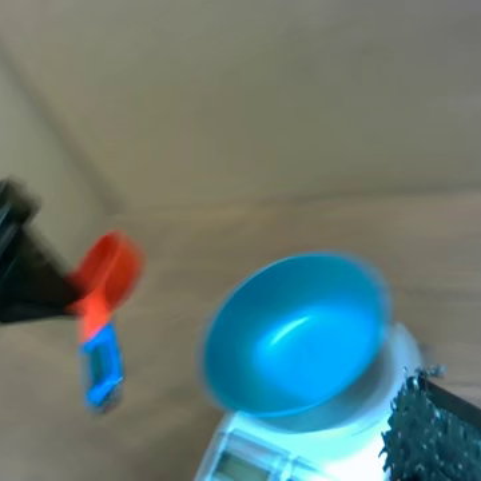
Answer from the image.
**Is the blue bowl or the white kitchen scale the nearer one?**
the white kitchen scale

